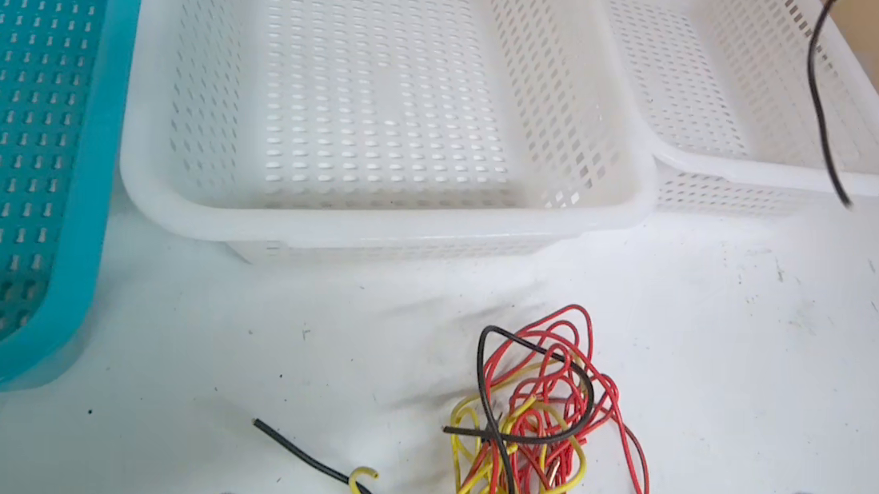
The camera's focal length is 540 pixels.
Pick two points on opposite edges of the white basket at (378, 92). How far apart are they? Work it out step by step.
Actual size ≈ 25.9 cm
Edge pixels: (141, 6), (624, 84)
Size in pixels = √((624 - 141)² + (84 - 6)²) = 489 px
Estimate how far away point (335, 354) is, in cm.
30.5
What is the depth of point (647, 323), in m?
0.39
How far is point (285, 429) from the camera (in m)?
0.28
